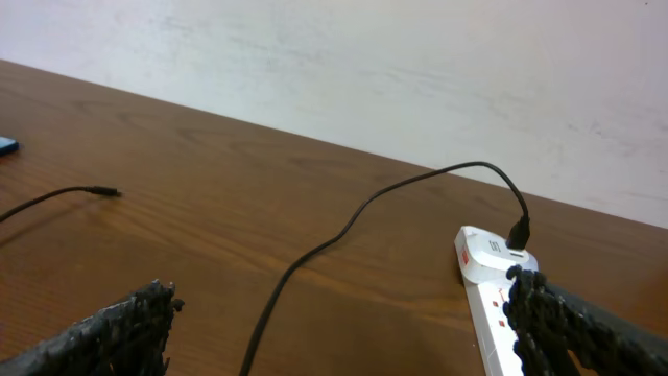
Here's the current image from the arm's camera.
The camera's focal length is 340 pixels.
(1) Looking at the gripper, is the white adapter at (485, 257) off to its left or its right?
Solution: right
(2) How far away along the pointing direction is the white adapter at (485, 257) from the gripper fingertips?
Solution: 0.198 m
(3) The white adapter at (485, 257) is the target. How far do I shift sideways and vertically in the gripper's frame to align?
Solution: right: 0.149 m, down: 0.127 m
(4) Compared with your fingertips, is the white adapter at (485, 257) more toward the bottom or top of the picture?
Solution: top
